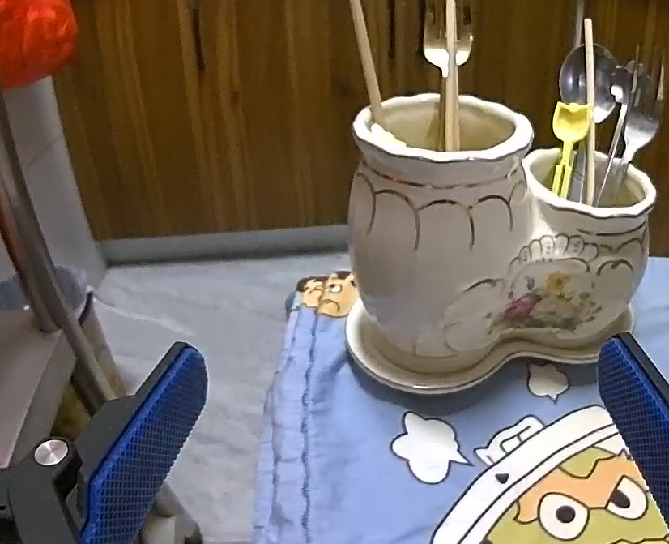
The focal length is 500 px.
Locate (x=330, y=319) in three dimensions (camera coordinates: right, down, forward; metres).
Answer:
(-0.003, 0.031, 0.333)

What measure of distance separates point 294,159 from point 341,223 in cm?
20.9

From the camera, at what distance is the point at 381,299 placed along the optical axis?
24.9 cm

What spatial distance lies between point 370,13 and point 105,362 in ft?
2.745

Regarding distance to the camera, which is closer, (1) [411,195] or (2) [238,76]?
(1) [411,195]

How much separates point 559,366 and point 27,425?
39.4 centimetres

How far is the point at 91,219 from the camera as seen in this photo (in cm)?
118.2

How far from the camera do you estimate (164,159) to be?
1.096 m

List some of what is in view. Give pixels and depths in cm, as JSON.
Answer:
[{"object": "metal fork", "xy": [435, 53], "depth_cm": 25.2}]

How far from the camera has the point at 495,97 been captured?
1.046 m

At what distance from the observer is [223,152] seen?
109.7cm

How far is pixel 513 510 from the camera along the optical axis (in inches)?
8.61

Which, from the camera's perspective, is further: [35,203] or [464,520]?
[35,203]

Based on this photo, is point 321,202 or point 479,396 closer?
point 479,396

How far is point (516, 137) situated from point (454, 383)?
5.37 inches

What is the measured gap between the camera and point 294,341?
1.045 ft

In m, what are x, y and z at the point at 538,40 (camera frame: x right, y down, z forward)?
(0.449, -0.512, 0.961)

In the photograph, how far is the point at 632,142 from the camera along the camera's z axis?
0.254 metres
